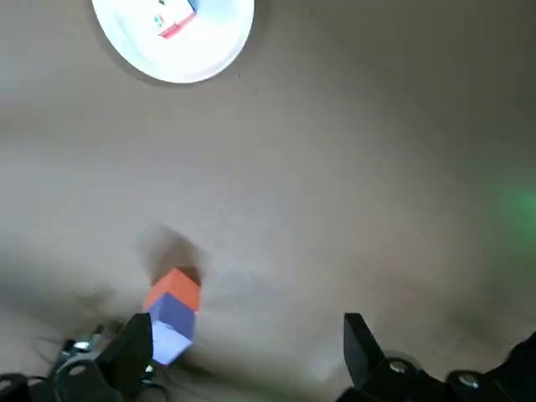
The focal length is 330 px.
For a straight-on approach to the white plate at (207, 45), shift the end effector 3 inches to the left and 9 inches up.
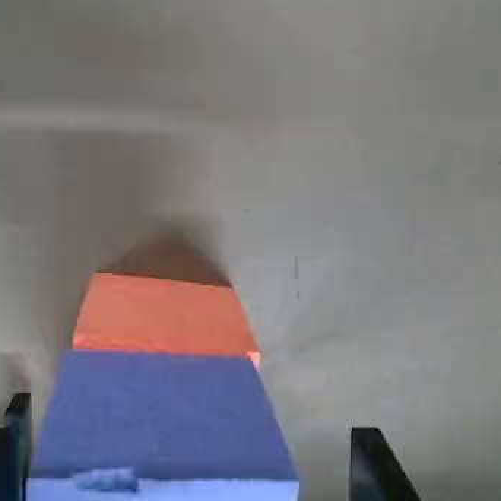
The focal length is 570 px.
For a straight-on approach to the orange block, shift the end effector 1 inch to the left and 1 inch up.
